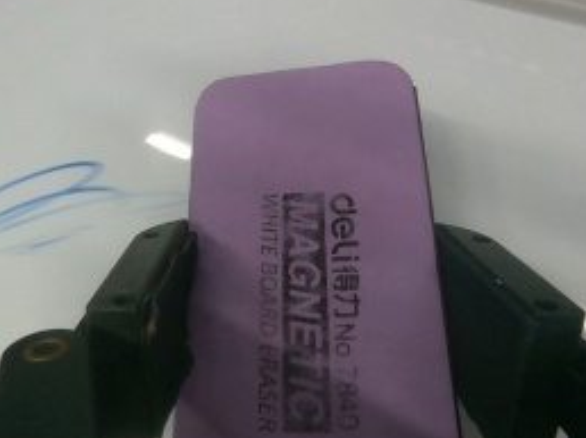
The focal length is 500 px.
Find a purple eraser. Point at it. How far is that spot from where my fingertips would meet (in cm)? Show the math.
Where the fingertips would meet: pixel (299, 264), depth ≈ 11.2 cm
Purple eraser: pixel (316, 418), depth ≈ 8.0 cm
Forward = object depth − fingertip depth = 8.0 − 11.2 = -3.2 cm
Right of the fingertips ≈ 0.0 cm
Down from the fingertips ≈ 2.3 cm
Distance = √(forward² + right² + down²) = √((-3.2)² + 0.0² + 2.3²) = 3.9 cm
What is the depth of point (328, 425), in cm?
7.9
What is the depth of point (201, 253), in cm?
9.3
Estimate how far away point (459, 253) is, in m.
0.083
